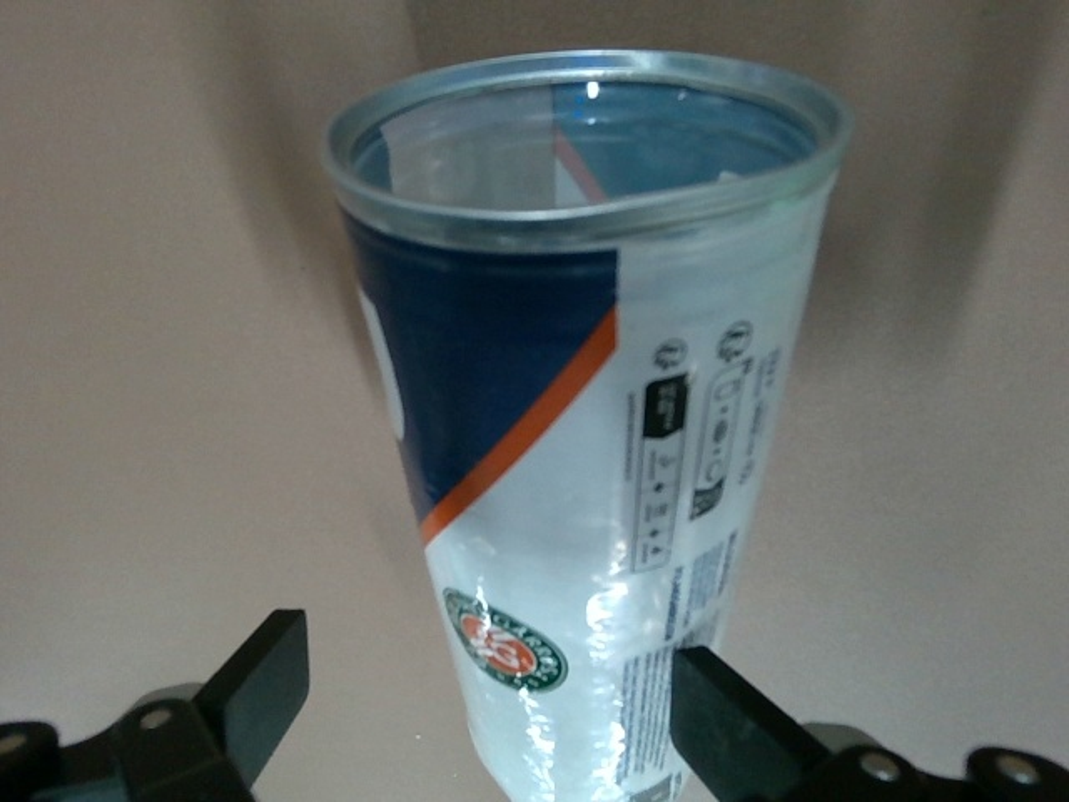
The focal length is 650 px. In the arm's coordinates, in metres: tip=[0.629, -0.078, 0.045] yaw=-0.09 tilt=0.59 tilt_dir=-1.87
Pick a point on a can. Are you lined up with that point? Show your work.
Can: at (585, 226)
Spot straight below the gripper: (499, 653)
Gap right in the picture ≈ 0.019 m
Gap up in the picture ≈ 0.118 m
Picture right, in the arm's axes = (cos(yaw), sin(yaw)) = (cos(-0.09), sin(-0.09)) = (0.996, -0.090)
Picture up, in the arm's axes = (-sin(yaw), cos(yaw)) = (0.090, 0.996)
Move = gap right * picture right + gap up * picture up = 0.019 * (0.996, -0.090) + 0.118 * (0.090, 0.996) = (0.030, 0.116) m
Target = tip + move = (0.629, -0.078) + (0.030, 0.116) = (0.659, 0.038) m
Length of the move = sqrt(0.030^2 + 0.116^2) = 0.120 m
Lined up (within 0.02 m)? 0.120 >= 0.02, so no
